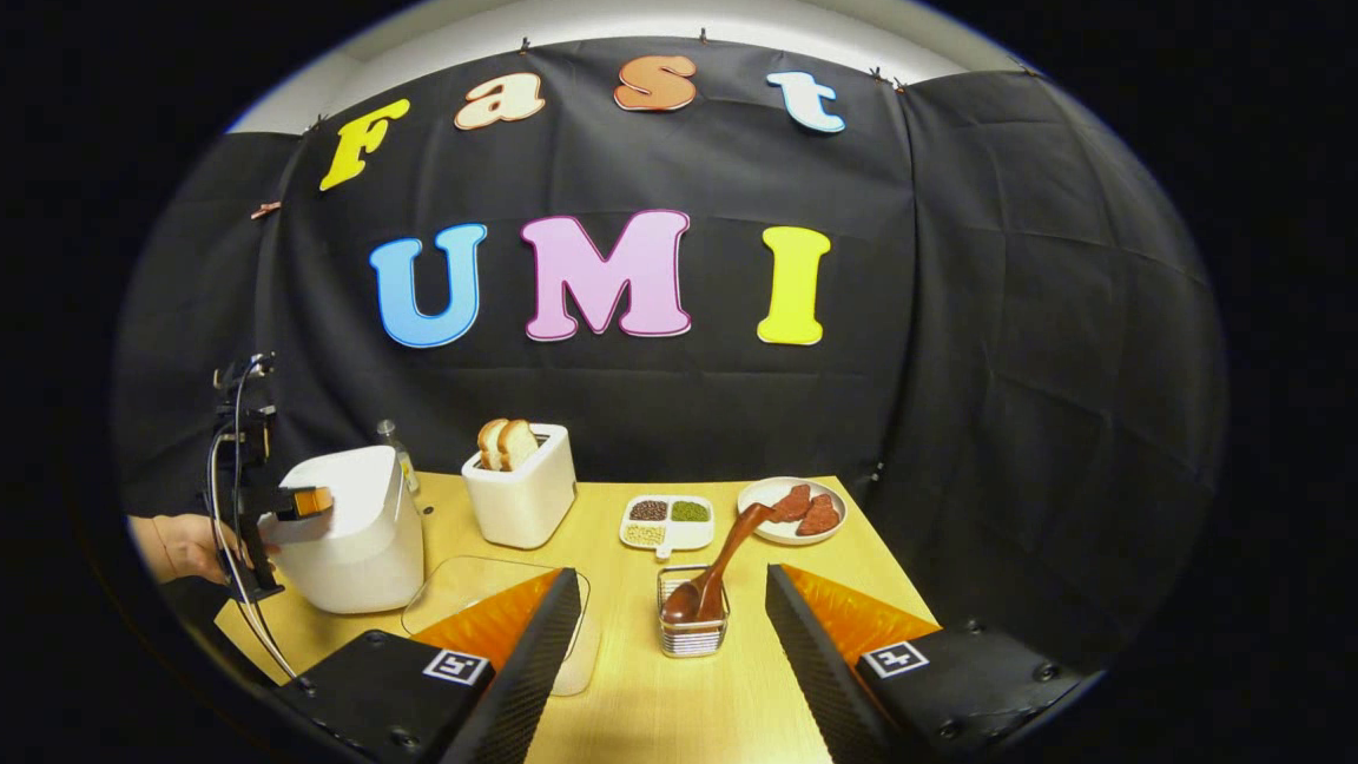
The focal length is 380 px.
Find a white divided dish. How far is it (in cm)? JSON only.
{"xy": [684, 534], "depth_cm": 57.3}
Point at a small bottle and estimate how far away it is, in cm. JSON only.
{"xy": [386, 425], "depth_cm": 62.8}
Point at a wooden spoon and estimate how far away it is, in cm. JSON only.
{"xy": [694, 605], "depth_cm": 34.2}
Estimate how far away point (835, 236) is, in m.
0.716
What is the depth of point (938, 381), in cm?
72.3
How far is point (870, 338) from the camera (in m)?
0.791
